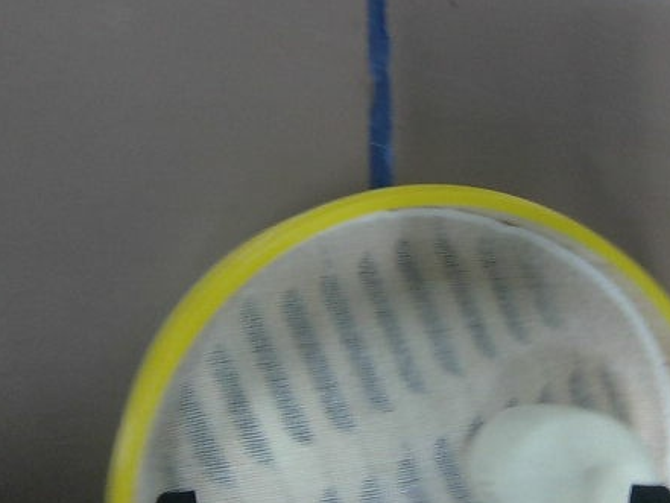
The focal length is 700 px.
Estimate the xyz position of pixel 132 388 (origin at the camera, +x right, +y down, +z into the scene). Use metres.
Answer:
(-0.076, 0.051, 0.266)

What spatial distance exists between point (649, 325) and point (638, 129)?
9.8 cm

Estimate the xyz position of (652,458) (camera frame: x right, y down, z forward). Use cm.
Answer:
(12.2, 7.9, 26.6)

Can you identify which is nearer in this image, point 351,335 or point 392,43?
point 351,335

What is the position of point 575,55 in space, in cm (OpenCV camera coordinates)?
(10.6, -8.7, 30.9)

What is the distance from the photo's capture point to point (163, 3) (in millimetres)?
269

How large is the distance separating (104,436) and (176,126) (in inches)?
4.70

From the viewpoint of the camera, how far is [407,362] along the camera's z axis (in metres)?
0.268

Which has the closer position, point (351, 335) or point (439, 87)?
point (351, 335)

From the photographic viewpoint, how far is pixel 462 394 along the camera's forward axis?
0.894 ft

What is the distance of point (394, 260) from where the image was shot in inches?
10.42

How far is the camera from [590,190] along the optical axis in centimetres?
31.0

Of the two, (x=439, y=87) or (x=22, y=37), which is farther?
(x=439, y=87)

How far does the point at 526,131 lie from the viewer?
0.303 meters

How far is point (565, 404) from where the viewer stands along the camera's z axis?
0.276m

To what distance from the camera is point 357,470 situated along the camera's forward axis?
0.860 feet

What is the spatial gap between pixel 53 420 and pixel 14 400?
0.051 feet

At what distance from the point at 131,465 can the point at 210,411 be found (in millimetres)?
34

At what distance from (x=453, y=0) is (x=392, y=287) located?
12.6 centimetres

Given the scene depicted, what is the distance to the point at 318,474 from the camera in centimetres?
25.9

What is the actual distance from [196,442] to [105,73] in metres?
0.139
